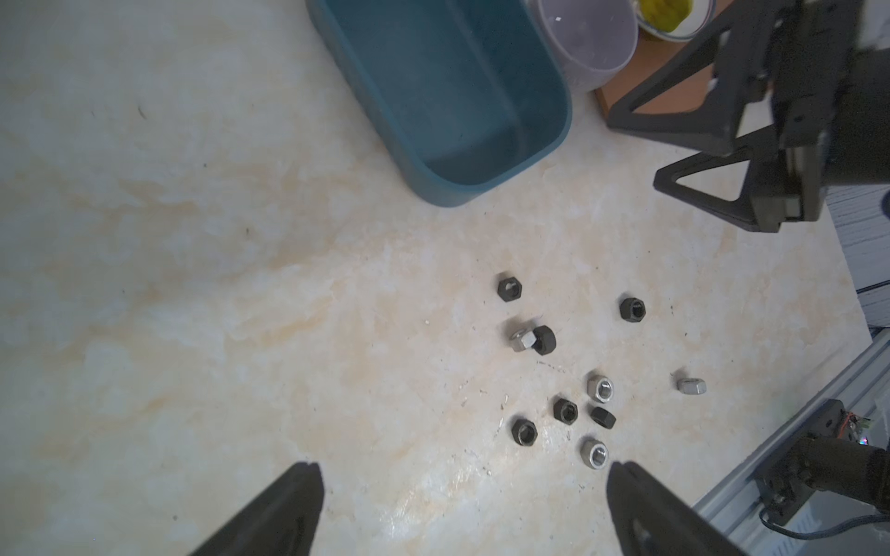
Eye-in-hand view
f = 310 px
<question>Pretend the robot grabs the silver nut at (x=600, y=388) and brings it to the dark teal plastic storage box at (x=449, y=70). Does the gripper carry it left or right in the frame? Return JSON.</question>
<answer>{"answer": "left"}</answer>
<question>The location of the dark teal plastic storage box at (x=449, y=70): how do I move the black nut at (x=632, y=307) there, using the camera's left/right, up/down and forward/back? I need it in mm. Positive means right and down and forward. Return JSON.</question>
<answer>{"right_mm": -196, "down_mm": -223, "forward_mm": -27}</answer>
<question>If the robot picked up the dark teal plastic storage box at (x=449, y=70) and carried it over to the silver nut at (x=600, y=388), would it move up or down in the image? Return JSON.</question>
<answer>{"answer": "down"}</answer>
